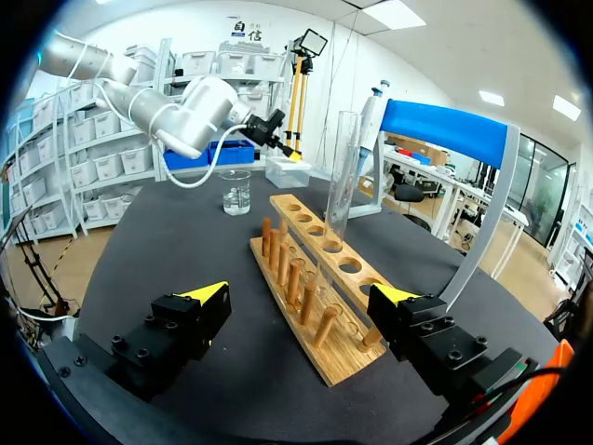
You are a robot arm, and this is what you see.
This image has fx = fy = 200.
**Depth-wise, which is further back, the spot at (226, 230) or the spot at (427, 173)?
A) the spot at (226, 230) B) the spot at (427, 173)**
B

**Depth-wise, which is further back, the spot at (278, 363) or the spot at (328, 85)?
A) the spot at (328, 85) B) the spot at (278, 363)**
A

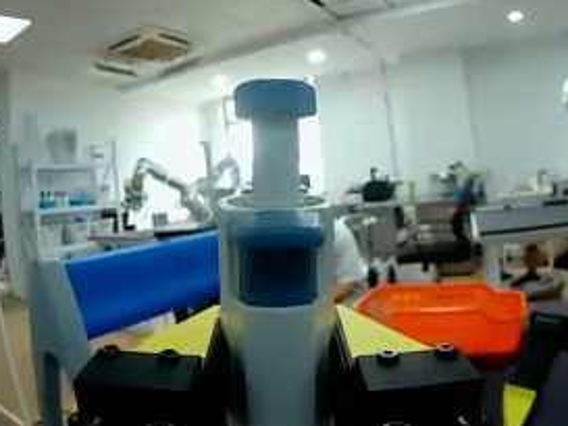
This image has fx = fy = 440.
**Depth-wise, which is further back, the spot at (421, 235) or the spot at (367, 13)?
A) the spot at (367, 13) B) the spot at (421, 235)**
A

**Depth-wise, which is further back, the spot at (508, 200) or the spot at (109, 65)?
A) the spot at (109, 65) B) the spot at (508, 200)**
A

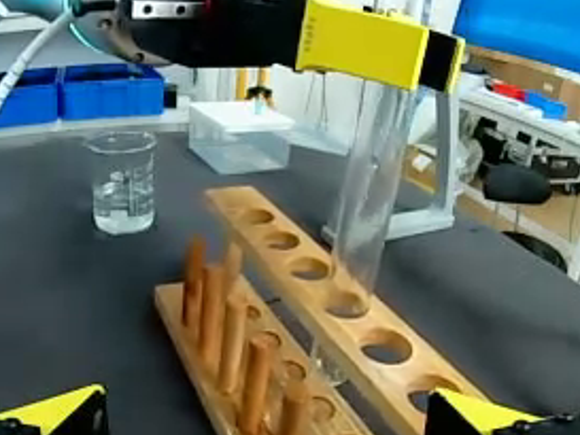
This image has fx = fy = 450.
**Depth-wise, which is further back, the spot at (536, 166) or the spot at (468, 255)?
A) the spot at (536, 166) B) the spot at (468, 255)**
A

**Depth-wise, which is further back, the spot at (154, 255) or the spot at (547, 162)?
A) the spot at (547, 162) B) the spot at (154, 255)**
A

